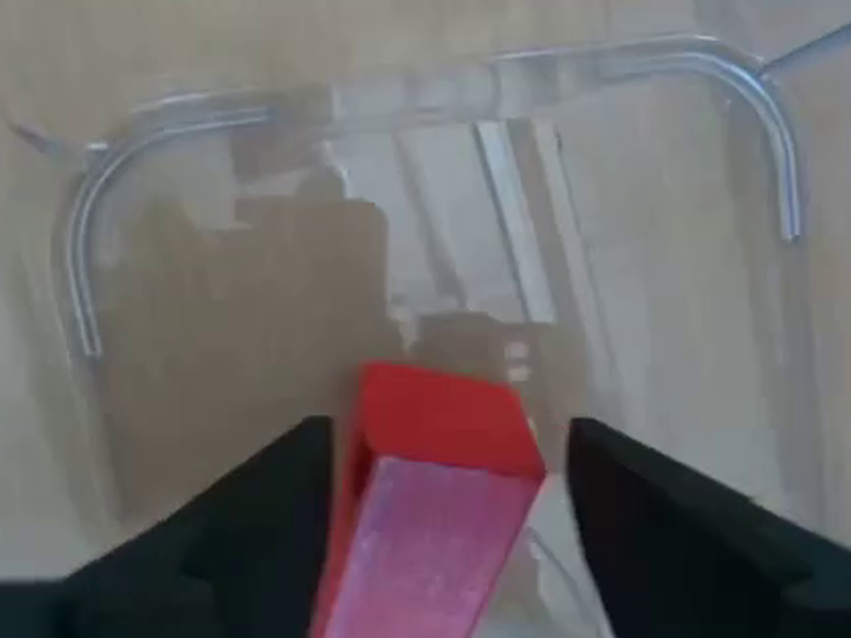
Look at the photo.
tip-to-red block offset (millimeters; count right and up and forward as positive)	(-5, -4, -14)
